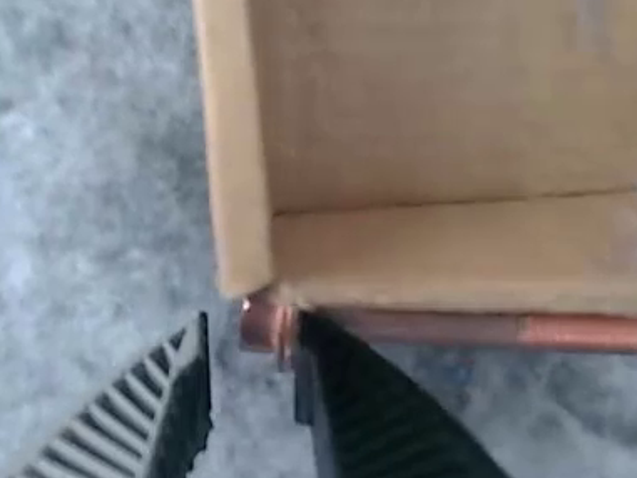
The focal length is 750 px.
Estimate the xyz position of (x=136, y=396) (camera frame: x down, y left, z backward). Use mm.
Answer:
(21, 25, -101)

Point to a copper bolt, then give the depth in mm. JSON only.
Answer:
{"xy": [507, 333], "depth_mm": 116}

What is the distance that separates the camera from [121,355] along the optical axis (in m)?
0.125

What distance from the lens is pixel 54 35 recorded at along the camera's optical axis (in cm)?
11.1

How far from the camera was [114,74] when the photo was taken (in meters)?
0.113

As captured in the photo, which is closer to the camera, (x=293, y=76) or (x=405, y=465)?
(x=405, y=465)

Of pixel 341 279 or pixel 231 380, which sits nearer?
pixel 341 279

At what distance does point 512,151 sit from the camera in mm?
121

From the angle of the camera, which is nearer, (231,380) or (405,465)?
(405,465)

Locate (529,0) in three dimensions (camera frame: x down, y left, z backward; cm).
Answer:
(-3.6, -3.1, -11.5)

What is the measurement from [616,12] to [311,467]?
89 mm

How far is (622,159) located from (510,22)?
0.029 meters

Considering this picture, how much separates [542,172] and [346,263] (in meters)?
0.046

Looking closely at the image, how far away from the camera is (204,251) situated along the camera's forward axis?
12.1 cm

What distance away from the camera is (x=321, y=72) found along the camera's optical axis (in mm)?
115

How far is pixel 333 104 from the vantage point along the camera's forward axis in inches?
4.57

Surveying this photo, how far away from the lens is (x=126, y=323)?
123 mm

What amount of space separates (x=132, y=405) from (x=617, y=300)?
62 mm
